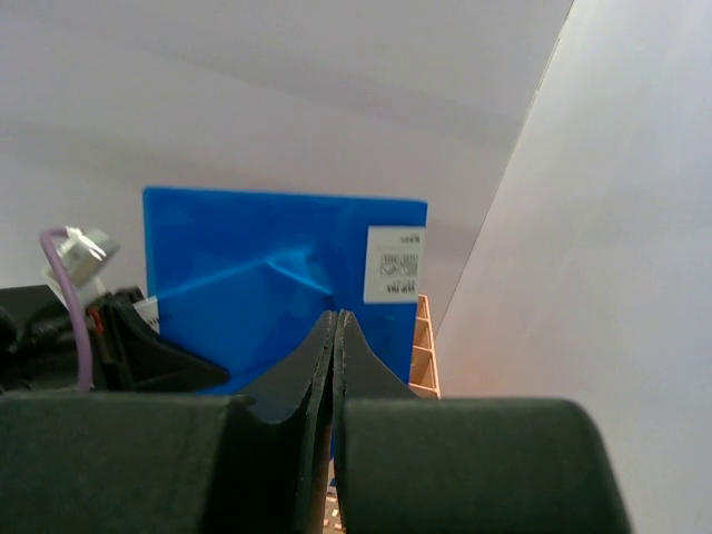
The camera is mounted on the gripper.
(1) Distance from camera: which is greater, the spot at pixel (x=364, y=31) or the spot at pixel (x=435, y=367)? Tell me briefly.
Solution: The spot at pixel (x=364, y=31) is further away.
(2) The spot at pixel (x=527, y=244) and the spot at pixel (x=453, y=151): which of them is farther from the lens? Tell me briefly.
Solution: I think the spot at pixel (x=453, y=151).
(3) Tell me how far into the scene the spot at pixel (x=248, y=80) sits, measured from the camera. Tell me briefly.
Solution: Its depth is about 641 millimetres.
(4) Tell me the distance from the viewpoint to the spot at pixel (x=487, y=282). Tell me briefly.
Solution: Maybe 689 millimetres.
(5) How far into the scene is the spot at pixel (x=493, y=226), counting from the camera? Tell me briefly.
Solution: Around 716 millimetres.
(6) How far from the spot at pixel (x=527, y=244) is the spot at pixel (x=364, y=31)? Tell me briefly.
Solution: Roughly 384 millimetres.
